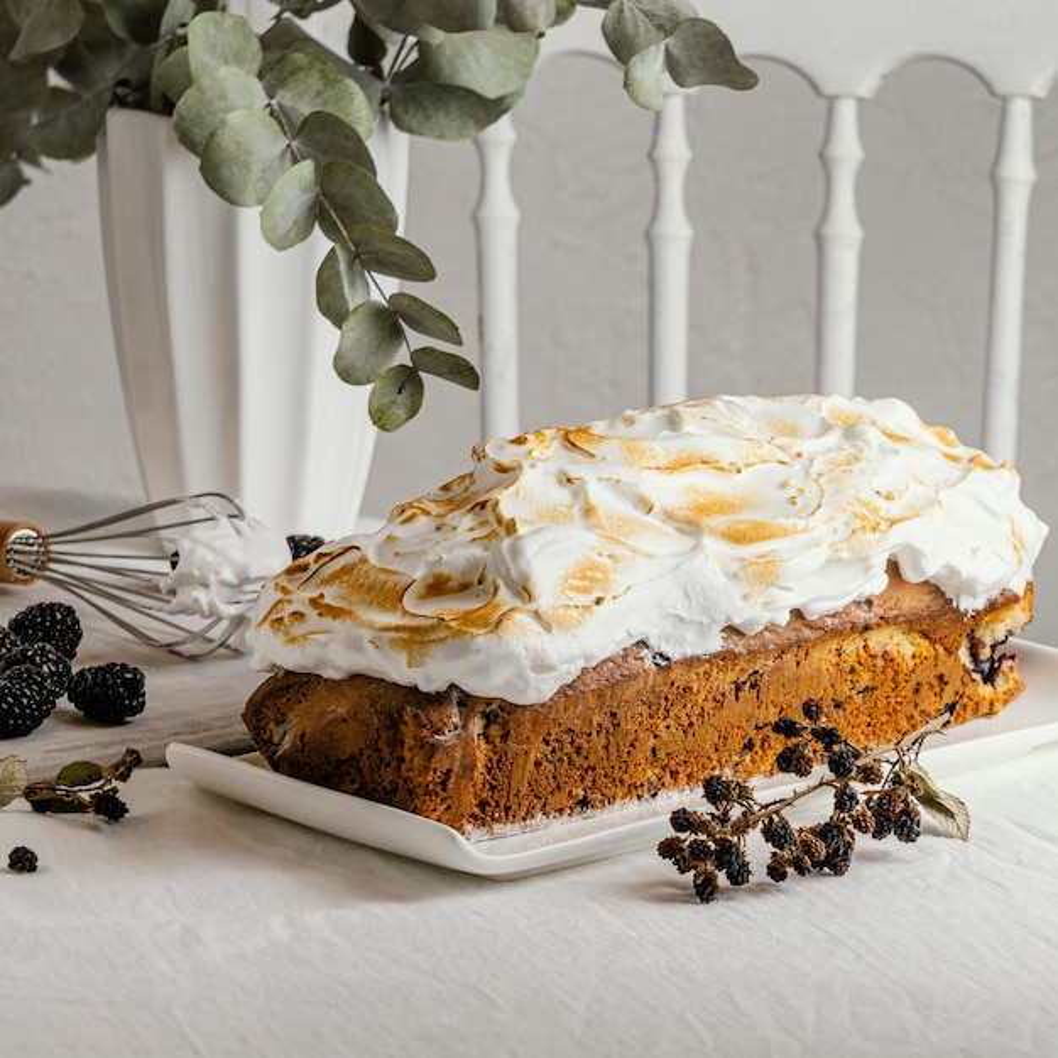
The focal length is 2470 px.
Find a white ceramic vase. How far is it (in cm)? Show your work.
Location: (227, 340)
Opposite edges: (132, 110), (315, 533)
Apparent size = √((315 - 132)² + (533 - 110)²) = 461 px
Real size ≈ 20.6 cm
Distance from the camera = focal length × real size / apparent size = 2470 × 20.6 / 461 = 110.4 cm
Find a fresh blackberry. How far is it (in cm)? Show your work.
Location: (109, 692)
Opposite edges: (66, 692), (146, 692)
Apparent size = 146 - 66 = 80 px
Real size ≈ 2.8 cm
Distance from the camera = focal length × real size / apparent size = 2470 × 2.8 / 80 = 86.5 cm
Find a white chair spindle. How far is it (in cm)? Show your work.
Location: (1008, 276)
Opposite edges: (998, 458), (1018, 97)
Apparent size = √((1018 - 998)² + (458 - 97)²) = 362 px
Real size ≈ 20.3 cm
Distance from the camera = focal length × real size / apparent size = 2470 × 20.3 / 362 = 138.5 cm
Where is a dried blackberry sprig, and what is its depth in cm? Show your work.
Location: (830, 840)
Opposite edges: (658, 854), (925, 773)
Apparent size = √((925 - 658)² + (854 - 773)²) = 279 px
Real size ≈ 8.1 cm
Distance from the camera = focal length × real size / apparent size = 2470 × 8.1 / 279 = 71.7 cm
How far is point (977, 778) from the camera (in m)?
0.789
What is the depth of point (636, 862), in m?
0.721
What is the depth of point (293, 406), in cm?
111.4
